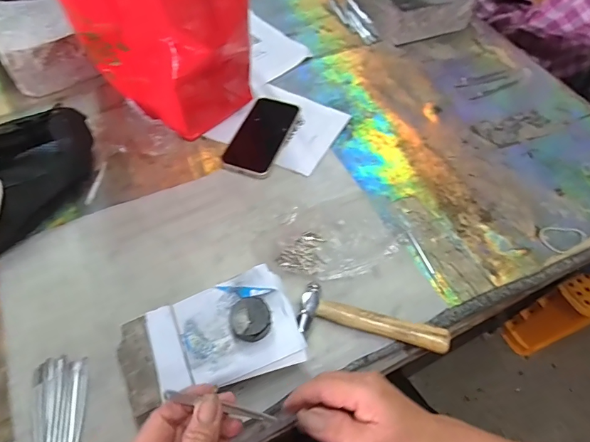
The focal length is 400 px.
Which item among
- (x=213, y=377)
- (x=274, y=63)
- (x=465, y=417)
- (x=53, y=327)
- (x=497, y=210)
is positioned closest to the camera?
(x=213, y=377)

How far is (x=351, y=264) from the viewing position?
0.47 metres

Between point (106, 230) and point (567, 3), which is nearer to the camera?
point (106, 230)

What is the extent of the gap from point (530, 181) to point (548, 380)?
59.4 centimetres

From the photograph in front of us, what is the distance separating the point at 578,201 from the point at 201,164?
1.653ft

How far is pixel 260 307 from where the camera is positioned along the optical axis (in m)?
0.38

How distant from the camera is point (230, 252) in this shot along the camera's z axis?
0.48 m

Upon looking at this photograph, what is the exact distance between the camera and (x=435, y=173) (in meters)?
0.55

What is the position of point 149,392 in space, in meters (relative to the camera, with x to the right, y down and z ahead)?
(-0.130, 0.153, 0.354)

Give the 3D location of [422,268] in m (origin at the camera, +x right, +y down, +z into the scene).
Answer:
(0.151, 0.056, 0.472)

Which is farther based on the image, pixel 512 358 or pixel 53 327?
pixel 512 358

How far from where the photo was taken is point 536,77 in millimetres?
658

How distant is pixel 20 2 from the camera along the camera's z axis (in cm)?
60.8

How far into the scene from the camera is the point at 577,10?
662 millimetres

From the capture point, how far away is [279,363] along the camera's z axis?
37.1cm

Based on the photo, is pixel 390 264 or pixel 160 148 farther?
pixel 160 148

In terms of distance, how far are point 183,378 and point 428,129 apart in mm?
473

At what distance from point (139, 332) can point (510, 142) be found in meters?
0.56

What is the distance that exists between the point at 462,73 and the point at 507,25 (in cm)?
24.4

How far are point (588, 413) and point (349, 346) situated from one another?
78.2 cm

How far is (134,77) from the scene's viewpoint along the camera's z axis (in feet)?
1.73

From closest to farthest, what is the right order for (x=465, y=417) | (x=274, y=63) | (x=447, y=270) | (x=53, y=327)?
(x=53, y=327)
(x=447, y=270)
(x=274, y=63)
(x=465, y=417)

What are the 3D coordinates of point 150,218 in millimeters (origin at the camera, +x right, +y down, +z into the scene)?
(-183, -4, 503)
